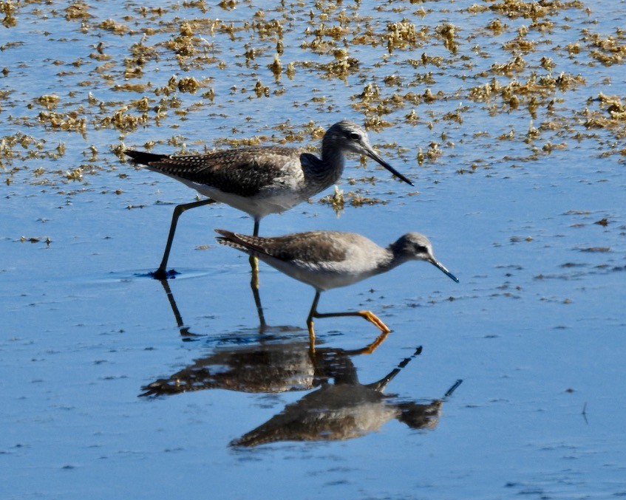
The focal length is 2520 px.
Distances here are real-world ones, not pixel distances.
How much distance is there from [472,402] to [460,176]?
854cm

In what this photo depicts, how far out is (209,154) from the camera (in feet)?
71.9

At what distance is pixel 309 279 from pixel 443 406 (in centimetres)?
289

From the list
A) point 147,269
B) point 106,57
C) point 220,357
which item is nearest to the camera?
point 220,357

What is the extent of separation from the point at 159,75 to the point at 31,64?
2.33 meters

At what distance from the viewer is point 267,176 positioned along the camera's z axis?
21.0 meters

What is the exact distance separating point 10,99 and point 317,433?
50.6ft

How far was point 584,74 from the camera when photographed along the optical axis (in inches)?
1131

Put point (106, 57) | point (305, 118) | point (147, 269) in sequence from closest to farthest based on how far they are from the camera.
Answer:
point (147, 269)
point (305, 118)
point (106, 57)

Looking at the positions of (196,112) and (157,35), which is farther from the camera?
(157,35)

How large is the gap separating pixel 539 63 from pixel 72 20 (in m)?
8.48

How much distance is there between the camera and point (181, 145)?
1026 inches

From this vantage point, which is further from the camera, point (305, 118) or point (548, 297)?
point (305, 118)

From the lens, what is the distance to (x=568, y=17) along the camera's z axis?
108ft

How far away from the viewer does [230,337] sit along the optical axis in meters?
18.2

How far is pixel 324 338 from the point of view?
59.9 feet

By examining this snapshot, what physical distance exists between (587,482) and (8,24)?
910 inches

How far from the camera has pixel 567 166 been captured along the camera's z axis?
23922mm

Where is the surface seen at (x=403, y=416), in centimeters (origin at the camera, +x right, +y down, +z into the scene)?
(55, 102, 1545)

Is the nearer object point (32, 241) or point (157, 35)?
point (32, 241)

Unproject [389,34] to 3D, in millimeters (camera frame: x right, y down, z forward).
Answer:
(972, -2755, 32168)

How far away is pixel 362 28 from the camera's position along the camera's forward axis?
32.9 meters

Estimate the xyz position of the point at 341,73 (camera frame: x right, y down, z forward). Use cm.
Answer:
(33, -210, 2998)
